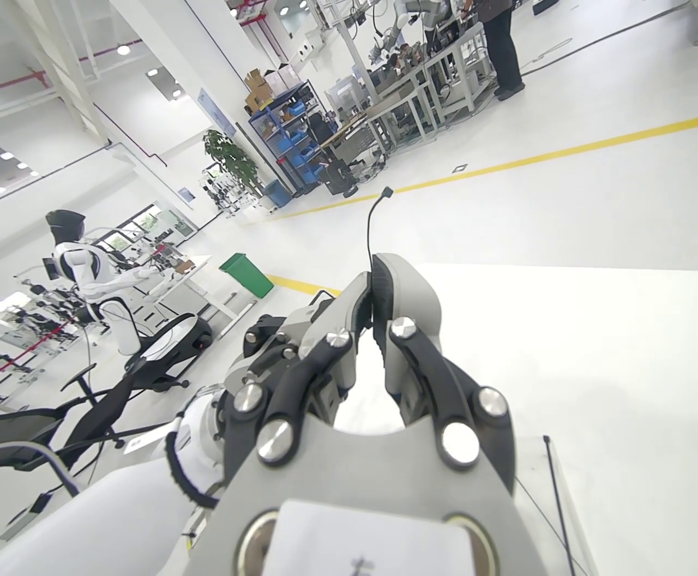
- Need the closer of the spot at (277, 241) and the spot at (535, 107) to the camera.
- The spot at (535, 107) is closer.
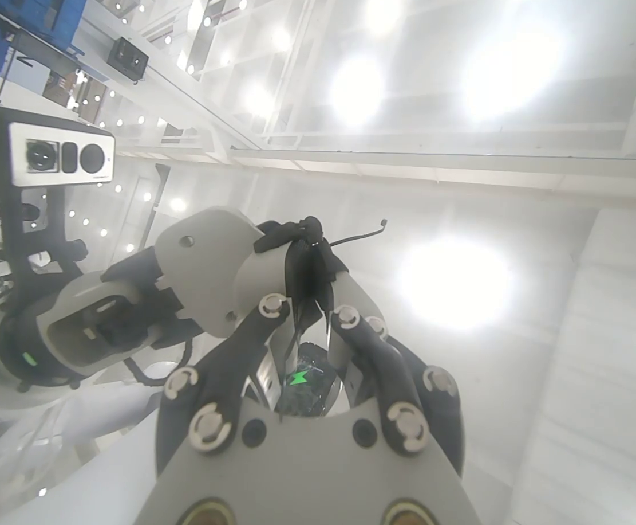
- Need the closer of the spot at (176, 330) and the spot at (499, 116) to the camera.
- The spot at (176, 330) is closer.
